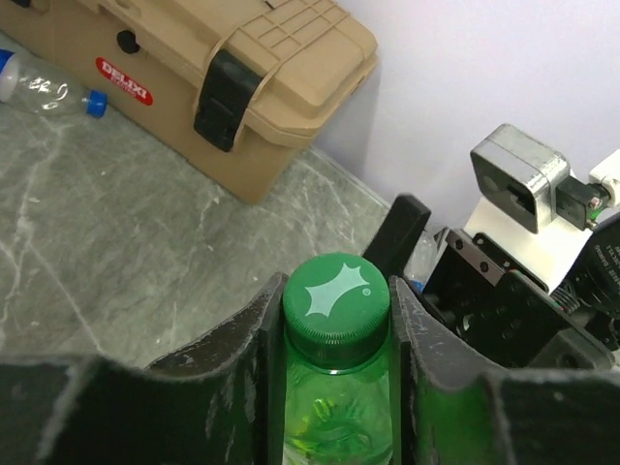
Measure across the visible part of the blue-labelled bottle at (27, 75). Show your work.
Real size ~ 6.0 cm
Opposite edges: (17, 107), (33, 57)
Size in pixels = sqrt((33 - 17)**2 + (107 - 57)**2) = 52 px
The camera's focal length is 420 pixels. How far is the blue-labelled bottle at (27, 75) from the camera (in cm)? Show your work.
Depth = focal length * real size / size in pixels = 420 * 6.0 / 52 = 48.5 cm
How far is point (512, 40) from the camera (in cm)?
53.6
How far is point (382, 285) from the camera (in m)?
0.125
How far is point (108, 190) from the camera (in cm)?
49.1
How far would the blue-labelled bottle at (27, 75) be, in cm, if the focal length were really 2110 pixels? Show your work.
Depth = focal length * real size / size in pixels = 2110 * 6.0 / 52 = 243.5 cm
